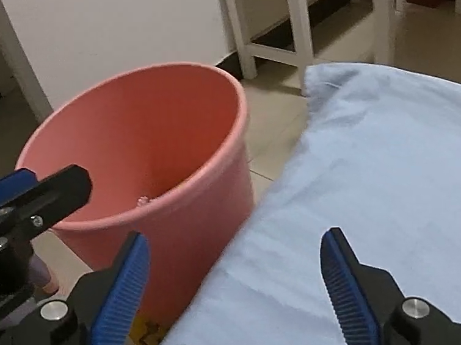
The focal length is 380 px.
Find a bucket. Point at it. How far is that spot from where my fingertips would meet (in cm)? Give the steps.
Where the fingertips would meet: pixel (241, 246), depth ≈ 12.9 cm
Bucket: pixel (142, 150), depth ≈ 44.1 cm
Ahead = object depth - fingertip depth = 44.1 - 12.9 = 31.2 cm
Right of the fingertips ≈ -11.5 cm
Down from the fingertips ≈ -2.7 cm
Straight-line distance = sqrt(ahead^2 + right^2 + down^2) = sqrt(31.2^2 + (-11.5)^2 + (-2.7)^2) = 33.4 cm
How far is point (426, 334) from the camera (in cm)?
6.4
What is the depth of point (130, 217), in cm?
23.3
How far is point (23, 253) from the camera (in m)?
0.102
